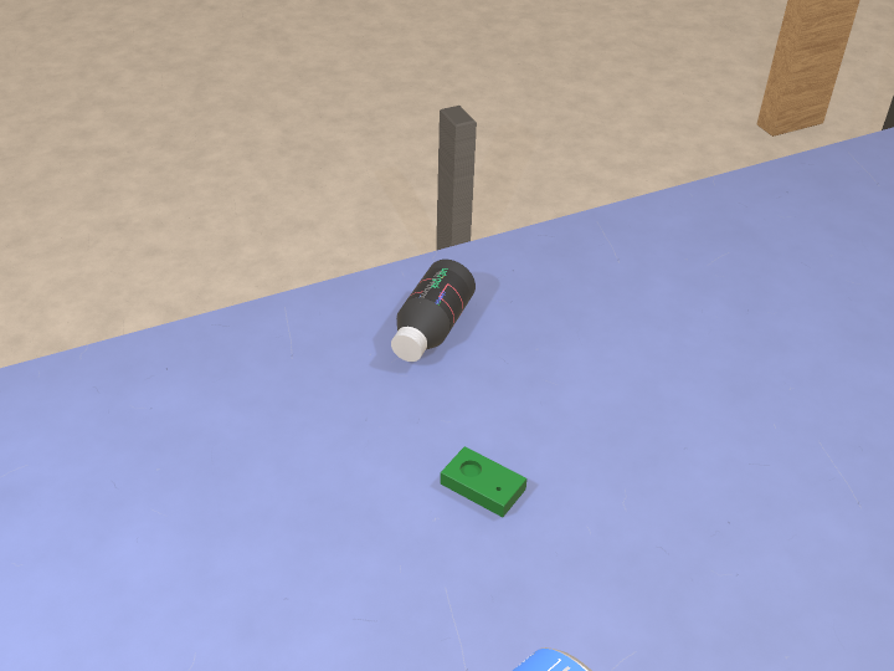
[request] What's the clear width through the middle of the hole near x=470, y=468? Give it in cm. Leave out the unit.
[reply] 1.8
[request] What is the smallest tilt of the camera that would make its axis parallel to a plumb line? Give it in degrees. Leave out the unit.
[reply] 49
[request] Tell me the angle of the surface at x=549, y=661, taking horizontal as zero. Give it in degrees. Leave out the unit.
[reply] 30
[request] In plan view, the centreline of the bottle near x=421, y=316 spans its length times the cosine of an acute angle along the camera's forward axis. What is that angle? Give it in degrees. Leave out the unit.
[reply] 21
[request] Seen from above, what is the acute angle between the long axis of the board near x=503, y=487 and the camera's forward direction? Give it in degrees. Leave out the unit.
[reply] 57
